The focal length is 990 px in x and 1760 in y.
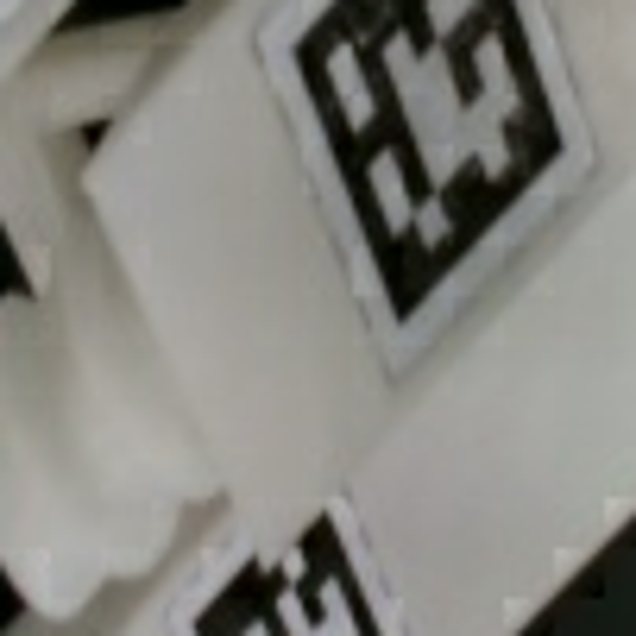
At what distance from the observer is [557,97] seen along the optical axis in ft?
0.313

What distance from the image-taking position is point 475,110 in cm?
9.7

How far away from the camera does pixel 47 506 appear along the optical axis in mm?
114

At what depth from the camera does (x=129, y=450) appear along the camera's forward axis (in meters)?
0.111

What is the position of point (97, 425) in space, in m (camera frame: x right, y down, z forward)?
(-0.023, 0.006, 0.111)

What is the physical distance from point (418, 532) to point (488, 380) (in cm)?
1.5

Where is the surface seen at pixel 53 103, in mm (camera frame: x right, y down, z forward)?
(-33, -15, 131)

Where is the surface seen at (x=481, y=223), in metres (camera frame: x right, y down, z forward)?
(0.016, -0.005, 0.099)

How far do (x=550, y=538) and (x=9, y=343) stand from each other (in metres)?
0.068

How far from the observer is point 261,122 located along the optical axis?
9.9 centimetres

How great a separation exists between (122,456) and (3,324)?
0.017m

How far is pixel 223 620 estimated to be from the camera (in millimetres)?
136

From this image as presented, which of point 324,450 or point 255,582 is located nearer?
point 324,450

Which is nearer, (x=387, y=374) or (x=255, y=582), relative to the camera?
(x=387, y=374)

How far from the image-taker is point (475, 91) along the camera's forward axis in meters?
0.096

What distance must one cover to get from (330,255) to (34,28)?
4.3 cm

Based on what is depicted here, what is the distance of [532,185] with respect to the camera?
0.321 ft

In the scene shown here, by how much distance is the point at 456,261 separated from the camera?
100 mm

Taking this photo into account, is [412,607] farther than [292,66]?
Yes
